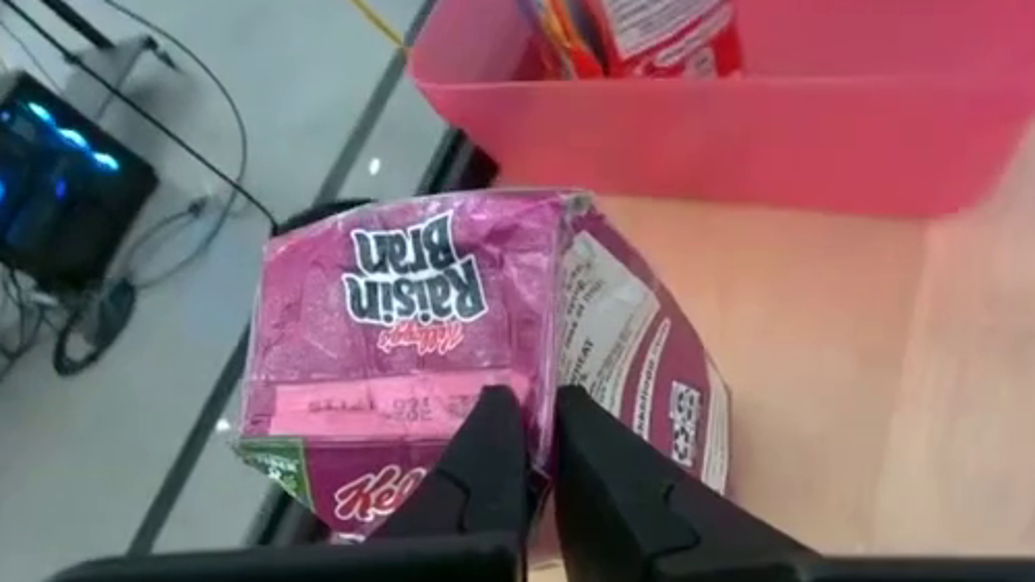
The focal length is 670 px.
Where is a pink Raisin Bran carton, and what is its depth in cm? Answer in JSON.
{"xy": [439, 297], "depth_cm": 11.3}
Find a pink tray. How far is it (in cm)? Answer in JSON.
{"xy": [913, 15], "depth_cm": 23.2}
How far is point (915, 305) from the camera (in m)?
0.189
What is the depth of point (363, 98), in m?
1.905
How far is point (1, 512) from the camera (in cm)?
173.1
